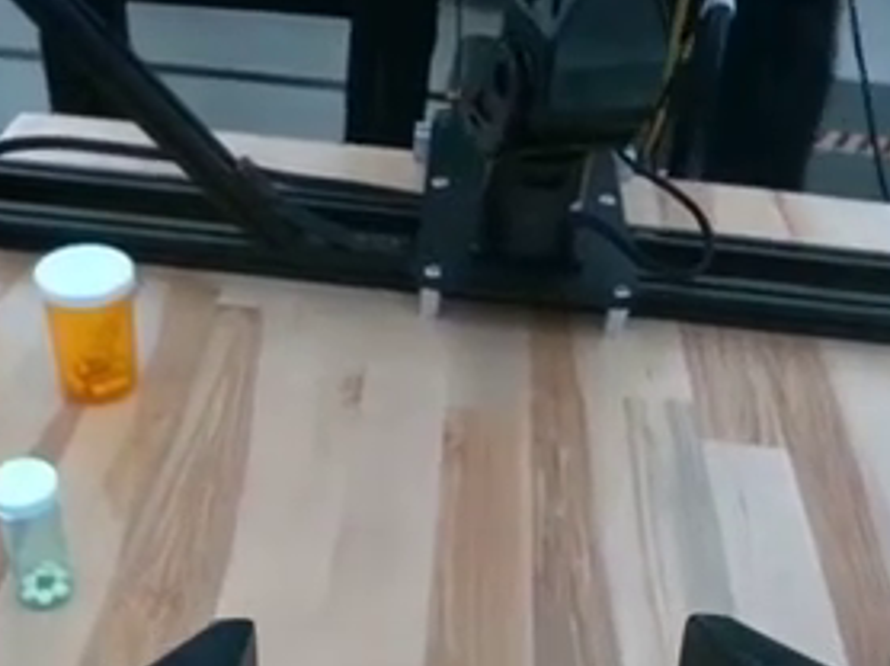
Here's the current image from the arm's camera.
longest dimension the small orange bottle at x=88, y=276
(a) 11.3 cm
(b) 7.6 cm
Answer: (b)
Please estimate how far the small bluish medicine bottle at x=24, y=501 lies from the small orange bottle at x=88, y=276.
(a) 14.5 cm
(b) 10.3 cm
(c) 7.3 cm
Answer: (a)
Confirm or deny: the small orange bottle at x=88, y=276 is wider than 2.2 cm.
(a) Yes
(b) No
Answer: (a)
